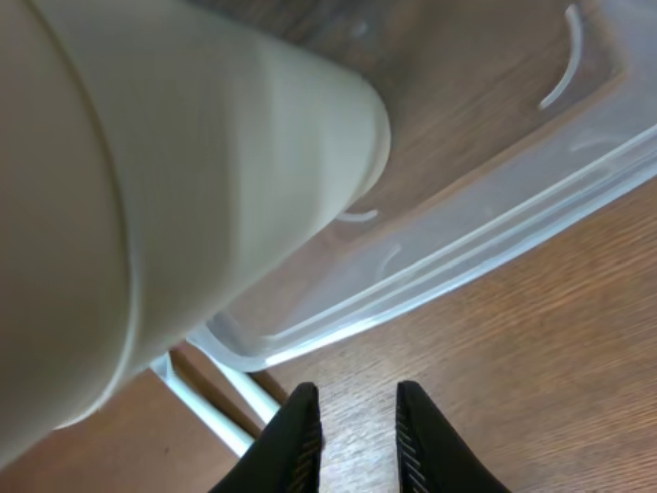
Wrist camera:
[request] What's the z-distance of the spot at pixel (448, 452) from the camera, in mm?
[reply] 62 mm
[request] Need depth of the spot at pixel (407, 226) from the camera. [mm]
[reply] 226 mm
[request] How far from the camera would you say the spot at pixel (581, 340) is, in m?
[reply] 0.206 m
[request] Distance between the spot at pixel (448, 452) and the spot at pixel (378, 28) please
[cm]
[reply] 19.1 cm
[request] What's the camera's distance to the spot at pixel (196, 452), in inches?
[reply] 14.1 in
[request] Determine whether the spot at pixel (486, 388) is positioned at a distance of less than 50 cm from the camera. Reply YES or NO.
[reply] YES
